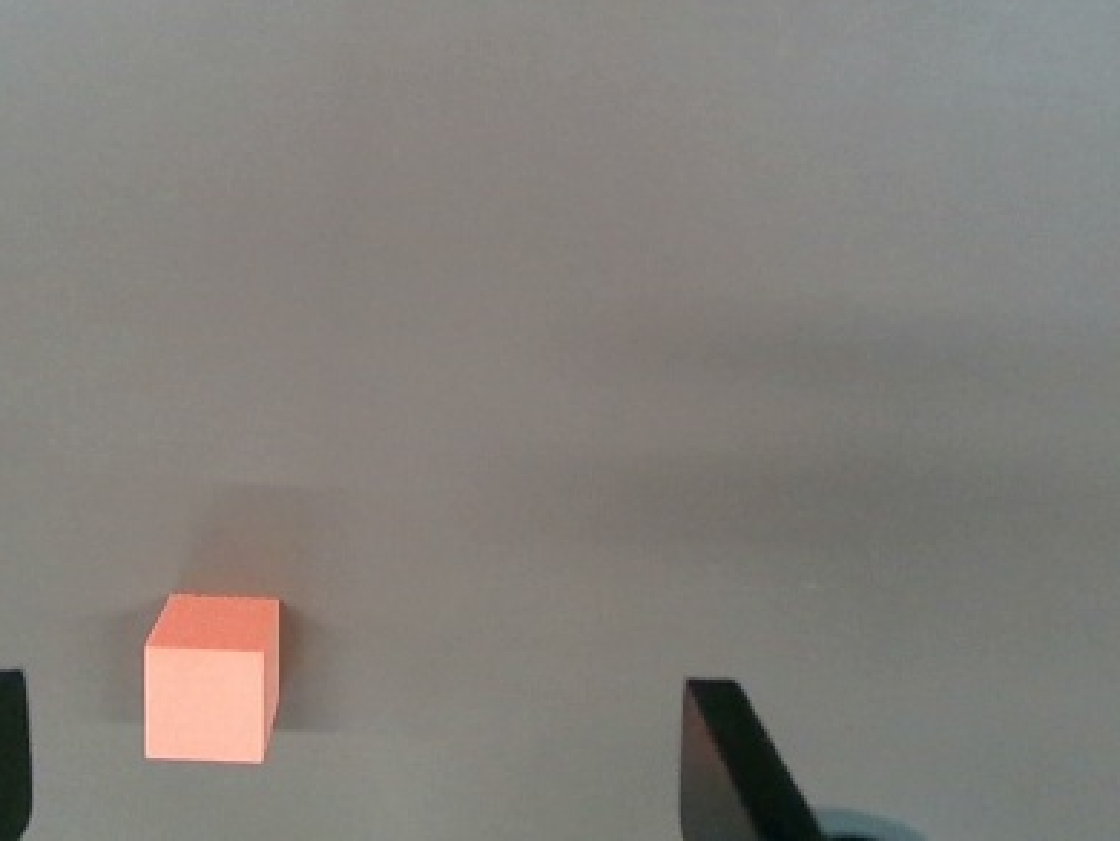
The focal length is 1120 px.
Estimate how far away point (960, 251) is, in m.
0.574
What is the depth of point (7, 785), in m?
0.145
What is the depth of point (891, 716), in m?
0.631
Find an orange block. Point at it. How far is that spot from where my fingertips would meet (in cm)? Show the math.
Where the fingertips would meet: at (364, 699), depth ≈ 16.4 cm
Orange block: at (211, 650), depth ≈ 55.8 cm
Ahead = object depth - fingertip depth = 55.8 - 16.4 = 39.4 cm
Right of the fingertips ≈ -10.3 cm
Down from the fingertips ≈ 11.9 cm
Distance = sqrt(ahead^2 + right^2 + down^2) = sqrt(39.4^2 + (-10.3)^2 + 11.9^2) = 42.4 cm
